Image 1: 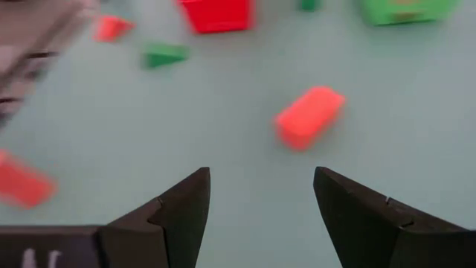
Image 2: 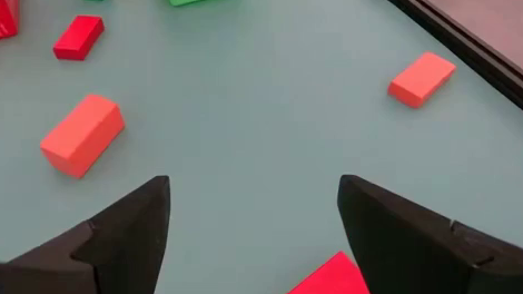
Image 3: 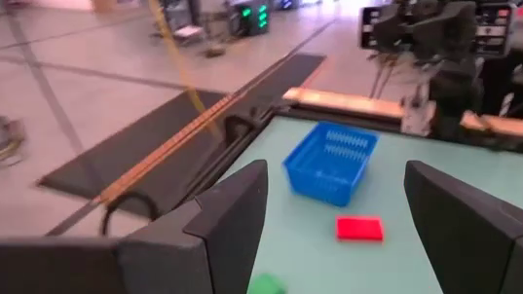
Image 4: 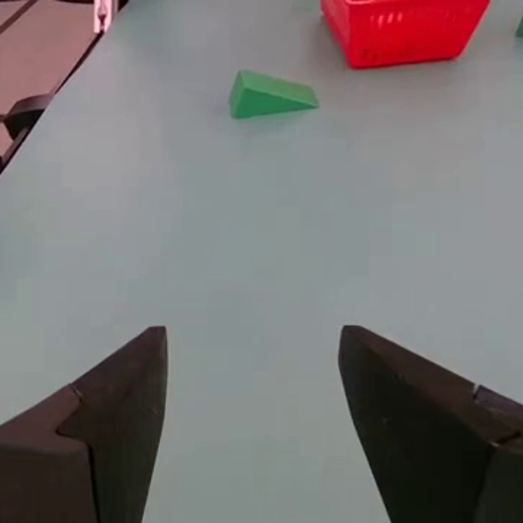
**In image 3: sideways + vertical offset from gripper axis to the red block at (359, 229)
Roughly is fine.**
6 cm to the right and 22 cm down.

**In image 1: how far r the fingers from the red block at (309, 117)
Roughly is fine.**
Around 13 cm, I'd say.

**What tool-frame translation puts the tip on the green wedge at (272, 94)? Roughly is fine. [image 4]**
3 cm to the right, 5 cm up and 26 cm forward to reach the green wedge at (272, 94).

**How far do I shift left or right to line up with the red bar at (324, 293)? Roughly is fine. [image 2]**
About 5 cm to the right.

